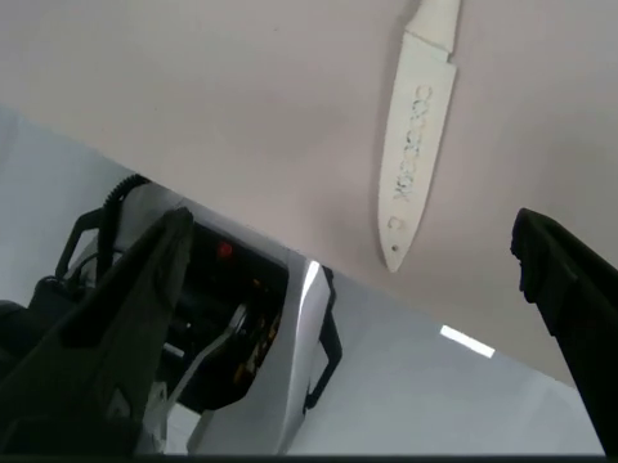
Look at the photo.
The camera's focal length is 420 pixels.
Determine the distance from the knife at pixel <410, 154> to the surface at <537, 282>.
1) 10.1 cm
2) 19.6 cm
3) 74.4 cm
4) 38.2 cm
1) 10.1 cm

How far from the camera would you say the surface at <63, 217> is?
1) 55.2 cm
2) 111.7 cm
2) 111.7 cm

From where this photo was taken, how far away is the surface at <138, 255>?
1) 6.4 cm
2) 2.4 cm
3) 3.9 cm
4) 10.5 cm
4) 10.5 cm

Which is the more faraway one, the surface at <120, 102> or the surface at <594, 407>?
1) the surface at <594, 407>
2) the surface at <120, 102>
2) the surface at <120, 102>

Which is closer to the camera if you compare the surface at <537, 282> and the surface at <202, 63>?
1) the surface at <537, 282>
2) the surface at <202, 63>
1) the surface at <537, 282>

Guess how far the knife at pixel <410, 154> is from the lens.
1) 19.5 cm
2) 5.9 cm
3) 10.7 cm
1) 19.5 cm

